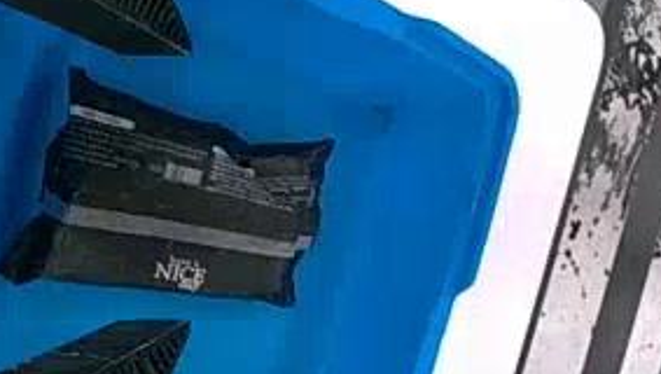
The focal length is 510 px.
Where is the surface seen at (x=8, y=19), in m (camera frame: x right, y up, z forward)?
(-0.130, 0.068, 0.214)

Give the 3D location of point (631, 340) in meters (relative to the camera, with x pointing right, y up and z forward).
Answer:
(1.326, -0.676, 2.113)

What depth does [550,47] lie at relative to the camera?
1.270ft

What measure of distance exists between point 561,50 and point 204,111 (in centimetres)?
29.4

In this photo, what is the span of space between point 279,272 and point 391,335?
0.078 meters

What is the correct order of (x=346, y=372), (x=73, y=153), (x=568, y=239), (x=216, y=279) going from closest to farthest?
(x=73, y=153) → (x=216, y=279) → (x=346, y=372) → (x=568, y=239)

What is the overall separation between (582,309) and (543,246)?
1.683 meters

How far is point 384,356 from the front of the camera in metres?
0.286

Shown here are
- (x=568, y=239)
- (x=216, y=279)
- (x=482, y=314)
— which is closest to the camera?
(x=216, y=279)

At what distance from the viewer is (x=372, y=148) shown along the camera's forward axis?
1.023 feet

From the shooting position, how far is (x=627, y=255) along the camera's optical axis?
1.969 m

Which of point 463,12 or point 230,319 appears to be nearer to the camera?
point 230,319

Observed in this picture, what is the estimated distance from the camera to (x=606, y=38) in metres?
1.656

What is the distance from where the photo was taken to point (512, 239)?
1.322ft

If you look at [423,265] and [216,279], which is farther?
[423,265]

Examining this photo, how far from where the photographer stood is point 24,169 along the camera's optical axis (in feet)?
0.729

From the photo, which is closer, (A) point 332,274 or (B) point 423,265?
(B) point 423,265

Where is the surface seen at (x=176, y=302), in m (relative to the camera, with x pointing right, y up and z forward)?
(-0.079, -0.060, 0.268)

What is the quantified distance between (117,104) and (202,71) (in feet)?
0.154

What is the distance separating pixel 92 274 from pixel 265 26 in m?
0.133

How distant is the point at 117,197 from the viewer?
0.215m

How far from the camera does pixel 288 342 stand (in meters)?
0.307

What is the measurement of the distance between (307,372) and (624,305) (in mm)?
2160
